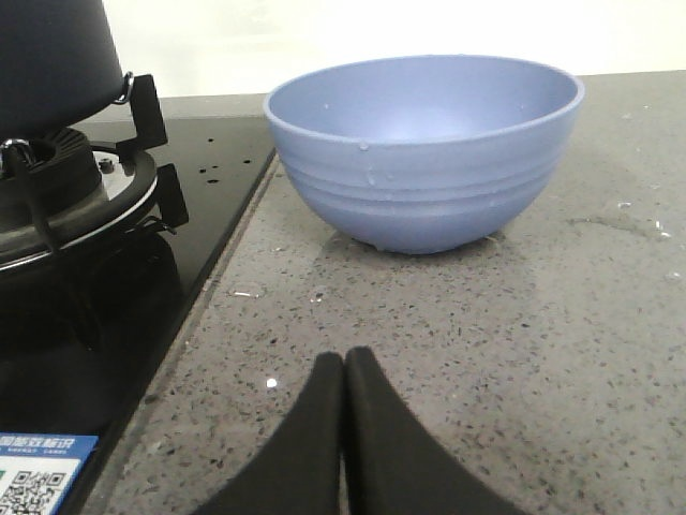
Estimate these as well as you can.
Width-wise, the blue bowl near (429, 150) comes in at 11.9 cm.
